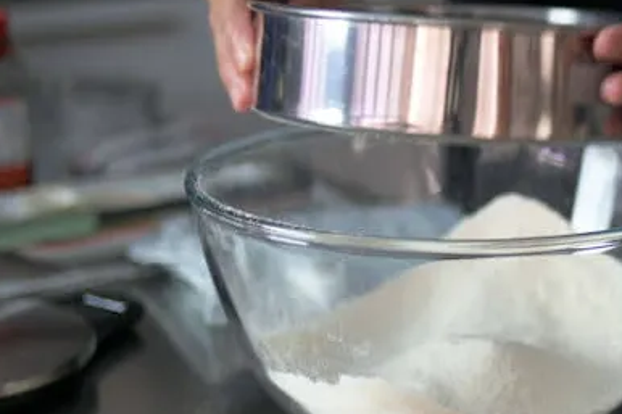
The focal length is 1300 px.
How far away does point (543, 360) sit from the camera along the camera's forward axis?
1.76 ft

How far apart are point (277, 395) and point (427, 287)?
91 millimetres

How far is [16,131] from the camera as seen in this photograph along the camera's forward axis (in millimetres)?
976

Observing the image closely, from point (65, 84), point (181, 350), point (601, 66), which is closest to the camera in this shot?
point (601, 66)

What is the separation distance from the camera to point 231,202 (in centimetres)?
71

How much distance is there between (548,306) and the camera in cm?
60

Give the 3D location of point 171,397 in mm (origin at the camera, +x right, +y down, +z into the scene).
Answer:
(-68, 92, 635)

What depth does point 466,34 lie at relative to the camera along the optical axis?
19.6 inches

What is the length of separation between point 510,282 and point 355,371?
10cm

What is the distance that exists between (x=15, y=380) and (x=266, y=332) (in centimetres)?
12

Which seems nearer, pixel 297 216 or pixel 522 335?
pixel 522 335

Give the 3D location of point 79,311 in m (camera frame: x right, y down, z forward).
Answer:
(-0.12, 0.06, 0.71)

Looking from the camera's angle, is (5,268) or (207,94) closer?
(5,268)

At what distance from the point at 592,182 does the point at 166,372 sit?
25cm

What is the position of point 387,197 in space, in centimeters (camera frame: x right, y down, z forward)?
(5, -1, 79)

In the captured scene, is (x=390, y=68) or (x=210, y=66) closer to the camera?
(x=390, y=68)

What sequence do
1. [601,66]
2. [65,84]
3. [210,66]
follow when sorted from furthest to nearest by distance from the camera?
1. [210,66]
2. [65,84]
3. [601,66]

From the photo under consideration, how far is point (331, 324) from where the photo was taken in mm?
586

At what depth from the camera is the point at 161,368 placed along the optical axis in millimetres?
669

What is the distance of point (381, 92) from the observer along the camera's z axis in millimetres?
519

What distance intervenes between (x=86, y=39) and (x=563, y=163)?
3.28 ft

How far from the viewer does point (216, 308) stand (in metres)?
0.73

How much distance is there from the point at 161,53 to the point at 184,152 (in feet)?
2.11
